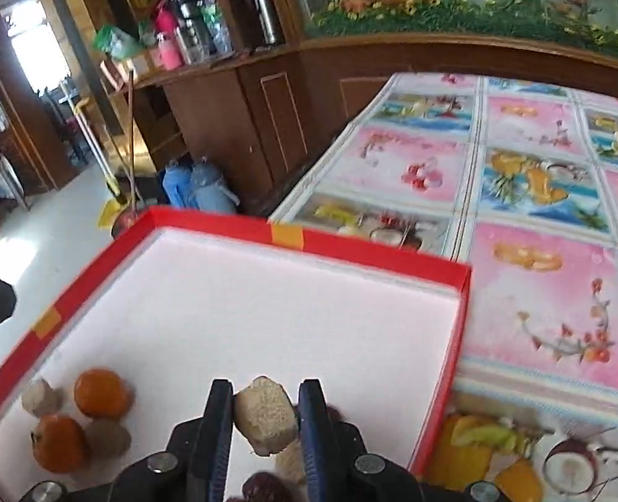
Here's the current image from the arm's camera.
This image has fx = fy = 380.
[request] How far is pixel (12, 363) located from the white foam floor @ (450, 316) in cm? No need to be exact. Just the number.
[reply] 29
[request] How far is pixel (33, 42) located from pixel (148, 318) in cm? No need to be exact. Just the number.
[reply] 450
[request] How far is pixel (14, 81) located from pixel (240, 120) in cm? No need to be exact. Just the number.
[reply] 261
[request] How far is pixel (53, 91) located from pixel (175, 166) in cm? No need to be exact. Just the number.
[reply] 259
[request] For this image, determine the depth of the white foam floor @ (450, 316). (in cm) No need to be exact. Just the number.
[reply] 21
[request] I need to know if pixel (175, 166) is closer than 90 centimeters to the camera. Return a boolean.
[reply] False
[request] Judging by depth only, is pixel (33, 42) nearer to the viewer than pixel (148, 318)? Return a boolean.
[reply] False
